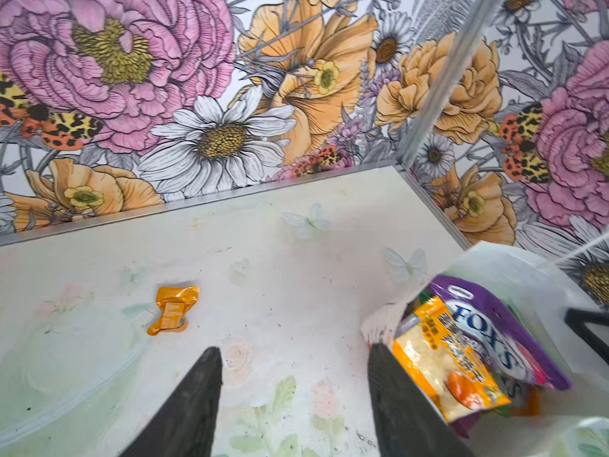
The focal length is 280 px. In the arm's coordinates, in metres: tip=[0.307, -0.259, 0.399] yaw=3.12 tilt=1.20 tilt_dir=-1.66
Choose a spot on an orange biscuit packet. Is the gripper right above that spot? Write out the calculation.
Orange biscuit packet: pixel (437, 356)
Where the gripper would land: (256, 443)
Error right in the picture ≈ 0.169 m
Error up in the picture ≈ 0.054 m
Picture right, in the arm's axes = (cos(yaw), sin(yaw)) = (cos(3.12), sin(3.12)) = (-1.000, 0.022)
Picture up, in the arm's axes = (-sin(yaw), cos(yaw)) = (-0.022, -1.000)
Move = error right × picture right + error up × picture up = 0.169 × (-1.000, 0.022) + 0.054 × (-0.022, -1.000) = (-0.170, -0.050) m
New position = tip + move = (0.307, -0.259) + (-0.170, -0.050) = (0.137, -0.309) m
Distance to move = √((-0.170)² + (-0.050)²) = 0.177 m
Lined up (within 0.02 m)? 0.177 ≥ 0.02, so no
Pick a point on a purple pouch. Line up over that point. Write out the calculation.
Purple pouch: pixel (508, 350)
Where the gripper would land: (256, 443)
Error right in the picture ≈ 0.235 m
Error up in the picture ≈ 0.056 m
Picture right, in the arm's axes = (cos(yaw), sin(yaw)) = (cos(3.12), sin(3.12)) = (-1.000, 0.022)
Picture up, in the arm's axes = (-sin(yaw), cos(yaw)) = (-0.022, -1.000)
Move = error right × picture right + error up × picture up = 0.235 × (-1.000, 0.022) + 0.056 × (-0.022, -1.000) = (-0.236, -0.051) m
New position = tip + move = (0.307, -0.259) + (-0.236, -0.051) = (0.071, -0.310) m
Distance to move = √((-0.236)² + (-0.051)²) = 0.241 m
Lined up already (within 0.02 m)? 0.241 ≥ 0.02, so no
